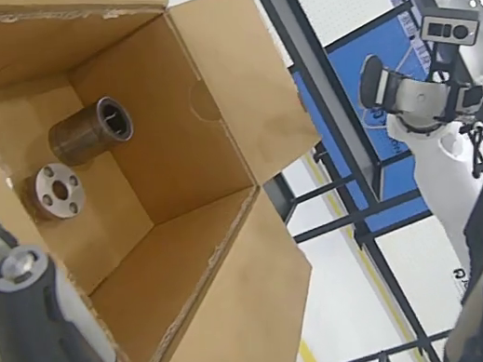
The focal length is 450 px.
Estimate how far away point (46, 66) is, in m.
0.460
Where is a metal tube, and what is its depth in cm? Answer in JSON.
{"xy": [102, 124], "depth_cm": 46.5}
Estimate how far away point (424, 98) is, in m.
0.514
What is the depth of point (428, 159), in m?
0.602
